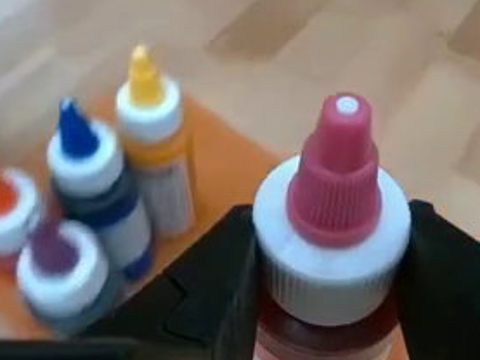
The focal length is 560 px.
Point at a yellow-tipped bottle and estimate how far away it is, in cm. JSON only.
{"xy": [155, 130], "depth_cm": 23.5}
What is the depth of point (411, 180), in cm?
34.2
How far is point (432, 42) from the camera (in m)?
0.426
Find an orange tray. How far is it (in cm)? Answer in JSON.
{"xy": [236, 163], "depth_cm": 34.1}
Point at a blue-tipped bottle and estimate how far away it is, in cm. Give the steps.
Location: (92, 179)
Opposite edges: (60, 206), (133, 177)
Size in pixels = sqrt((133 - 60)**2 + (206 - 177)**2) = 79 px
Actual size ~ 3.1 cm
Distance = focal length * actual size / size in pixels = 560 * 3.1 / 79 = 22.0 cm
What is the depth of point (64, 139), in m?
0.212
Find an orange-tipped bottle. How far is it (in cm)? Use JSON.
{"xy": [4, 213], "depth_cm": 20.0}
